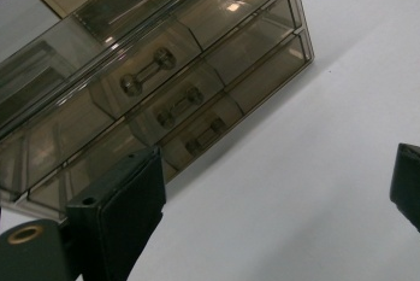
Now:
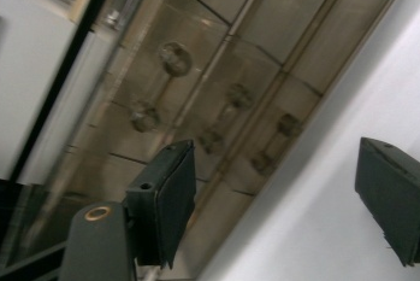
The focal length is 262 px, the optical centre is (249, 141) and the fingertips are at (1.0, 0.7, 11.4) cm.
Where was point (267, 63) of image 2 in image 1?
[216, 82]
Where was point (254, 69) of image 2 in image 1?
[207, 84]
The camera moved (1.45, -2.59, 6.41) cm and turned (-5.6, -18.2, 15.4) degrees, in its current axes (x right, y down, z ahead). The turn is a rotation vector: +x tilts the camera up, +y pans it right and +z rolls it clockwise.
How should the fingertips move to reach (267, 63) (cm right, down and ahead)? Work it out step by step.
Same point in image 1: (216, 82)
Lens distortion: small
With the camera's turn undone = (216, 82) rotated by (5.6, 18.2, -15.4) degrees = (281, 54)
Disparity in x = 281 - 267 = 14 px
Pixels from centre = 281 - 249 = 32 px
Depth = (focal length * move right - pixels from centre * move ahead) / disparity = (262 * 1.45 - 32 * 6.41) / 14 = (379.9 - 205.12) / 14 = 174.78 / 14 = 12.5 cm
Right of the camera = (x - centre x) * depth / focal length = (267 - 249) * 12.5 / 262 = 0.9 cm
Down from the camera = (y - centre y) * depth / focal length = (63 - 141) * 12.5 / 262 = -3.7 cm
From the fingertips = (right, down, depth) - fingertips = (0.9, -3.7, 12.5) - (1.0, 0.7, 11.4) = (-0.1, -4.4, 1.1) cm
Is that point where the fingertips would close? no
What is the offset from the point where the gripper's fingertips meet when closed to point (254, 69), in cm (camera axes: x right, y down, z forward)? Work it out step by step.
Same point in image 1: (207, 84)
Lens distortion: small
With the camera's turn undone = (207, 84) rotated by (5.6, 18.2, -15.4) degrees = (273, 60)
Disparity in x = 273 - 254 = 19 px
Pixels from centre = 273 - 249 = 24 px
Depth = (focal length * move right - pixels from centre * move ahead) / disparity = (262 * 1.45 - 24 * 6.41) / 19 = (379.9 - 153.84) / 19 = 226.06 / 19 = 11.9 cm
Right of the camera = (x - centre x) * depth / focal length = (254 - 249) * 11.9 / 262 = 0.2 cm
Down from the camera = (y - centre y) * depth / focal length = (69 - 141) * 11.9 / 262 = -3.3 cm
From the fingertips = (right, down, depth) - fingertips = (0.2, -3.3, 11.9) - (1.0, 0.7, 11.4) = (-0.8, -4.0, 0.5) cm
Is that point where the fingertips would close? no
